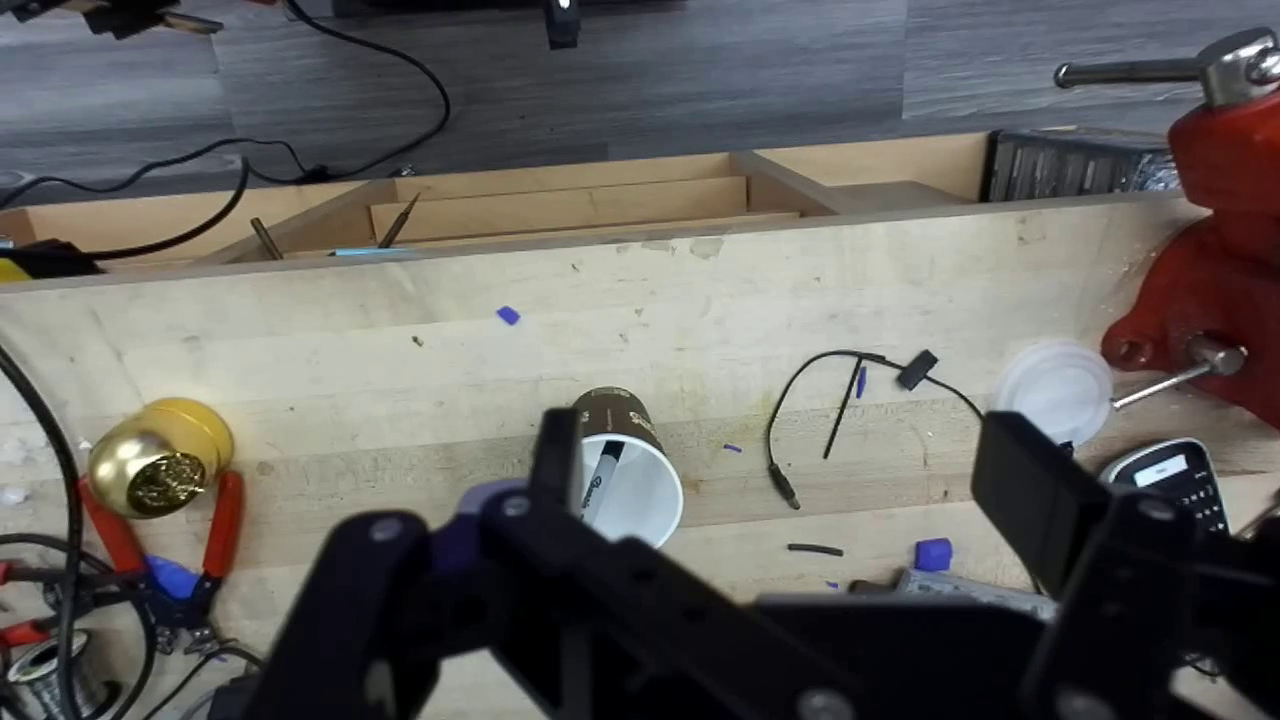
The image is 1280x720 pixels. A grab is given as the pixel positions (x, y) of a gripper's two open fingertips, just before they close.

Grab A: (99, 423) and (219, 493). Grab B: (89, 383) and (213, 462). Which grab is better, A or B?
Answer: A

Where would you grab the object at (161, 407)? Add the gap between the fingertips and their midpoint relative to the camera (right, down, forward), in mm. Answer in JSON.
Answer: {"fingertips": [[102, 414], [211, 504]], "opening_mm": 88, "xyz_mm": [-323, 65, 487]}

